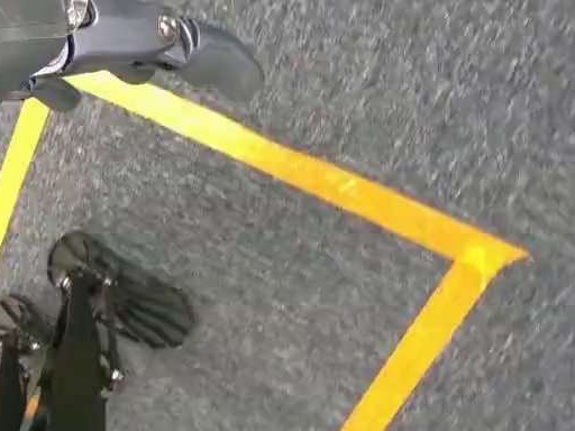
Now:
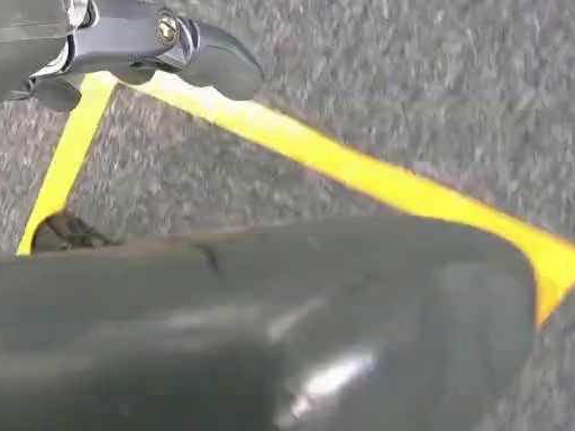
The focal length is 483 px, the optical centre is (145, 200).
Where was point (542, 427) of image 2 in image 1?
out of view
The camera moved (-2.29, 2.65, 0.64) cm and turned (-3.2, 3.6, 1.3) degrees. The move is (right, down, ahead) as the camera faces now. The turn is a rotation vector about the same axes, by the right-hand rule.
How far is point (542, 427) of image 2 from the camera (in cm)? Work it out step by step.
In image 1: out of view, so can't triangulate
Depth ≈ 35.7 cm
